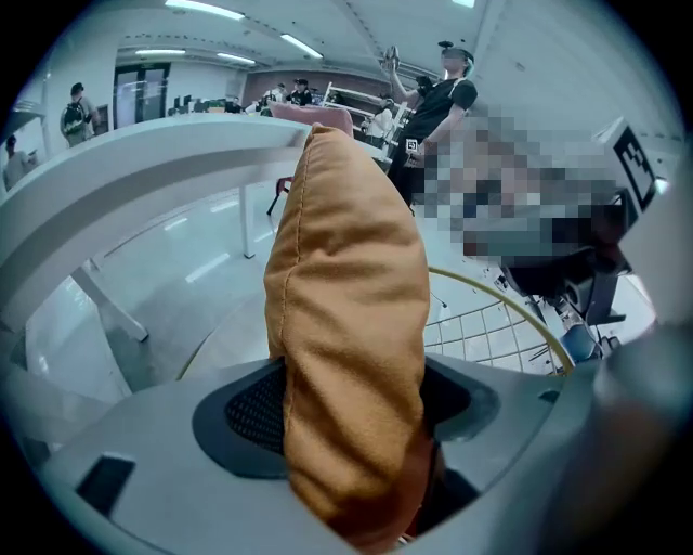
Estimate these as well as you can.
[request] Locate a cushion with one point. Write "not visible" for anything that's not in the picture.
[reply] (348,324)
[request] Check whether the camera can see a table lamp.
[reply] nope
